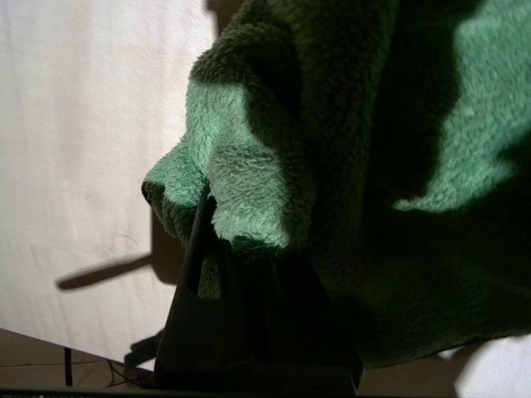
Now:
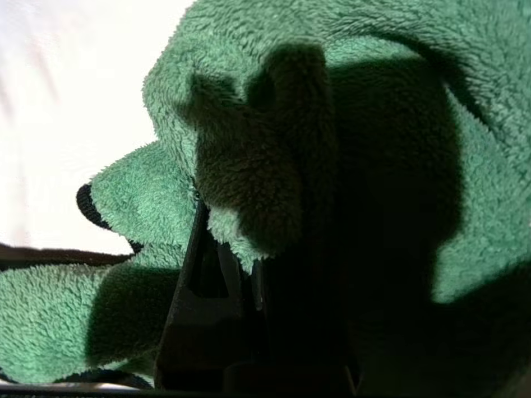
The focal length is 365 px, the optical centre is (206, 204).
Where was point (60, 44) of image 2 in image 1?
out of view
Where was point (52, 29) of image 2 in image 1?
out of view
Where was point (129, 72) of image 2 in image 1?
out of view
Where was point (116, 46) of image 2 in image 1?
out of view
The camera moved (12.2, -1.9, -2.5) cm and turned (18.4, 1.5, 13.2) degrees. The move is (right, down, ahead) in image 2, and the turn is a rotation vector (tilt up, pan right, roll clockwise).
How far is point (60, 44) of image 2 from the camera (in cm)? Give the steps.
In image 1: out of view, so can't triangulate
Estimated depth ~ 13.0 cm
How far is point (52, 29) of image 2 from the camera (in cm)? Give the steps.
In image 1: out of view, so can't triangulate
Estimated depth ~ 12.9 cm
